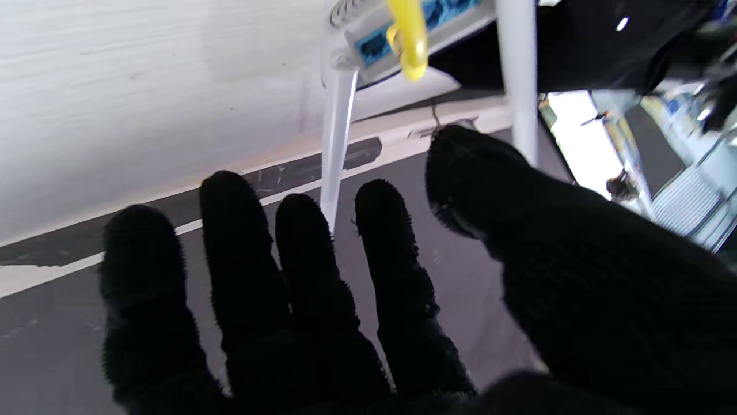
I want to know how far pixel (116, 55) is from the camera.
192 millimeters

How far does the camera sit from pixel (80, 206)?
381 millimeters

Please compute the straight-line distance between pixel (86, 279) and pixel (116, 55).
387 millimeters

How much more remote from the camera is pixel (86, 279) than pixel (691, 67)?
297 millimeters

